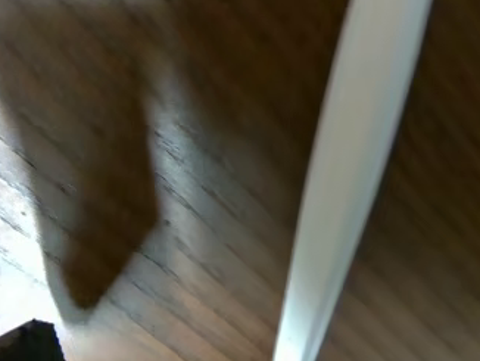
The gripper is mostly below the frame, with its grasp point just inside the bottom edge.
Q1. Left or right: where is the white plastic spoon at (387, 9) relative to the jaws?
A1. Right.

